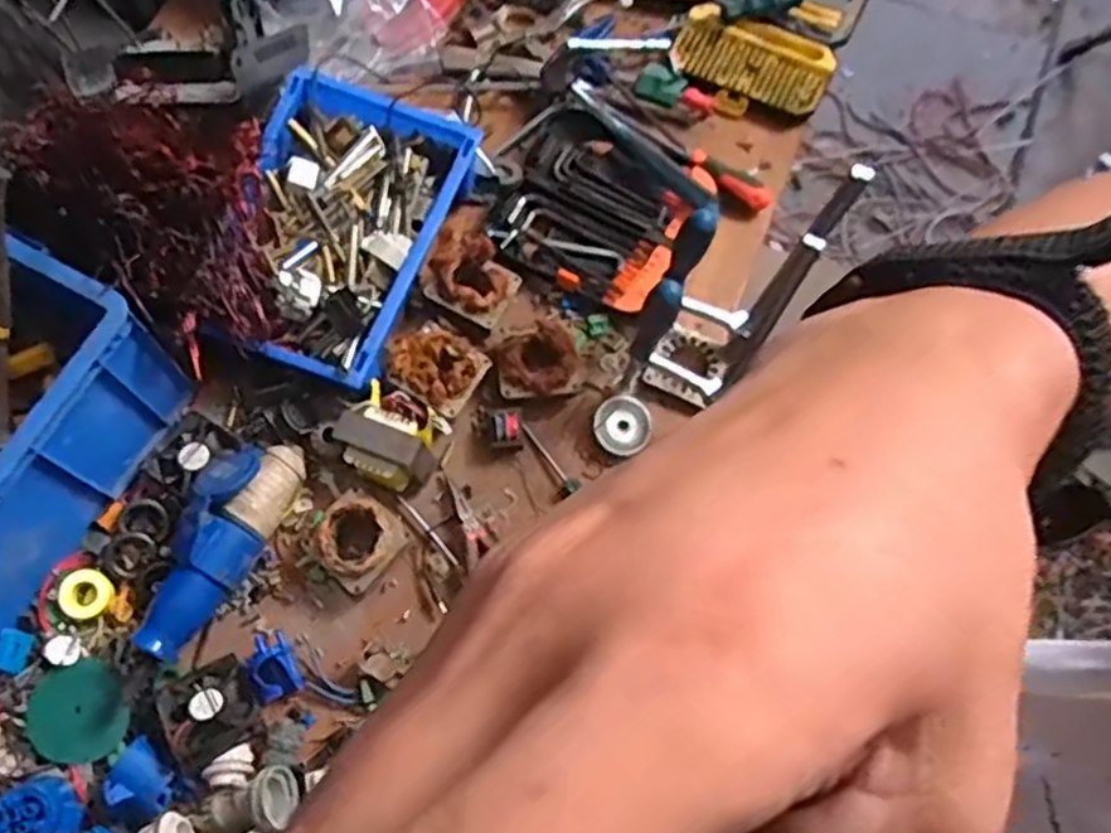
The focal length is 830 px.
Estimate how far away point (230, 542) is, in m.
0.769
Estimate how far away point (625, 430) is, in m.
0.854
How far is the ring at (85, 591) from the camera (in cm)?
81.3
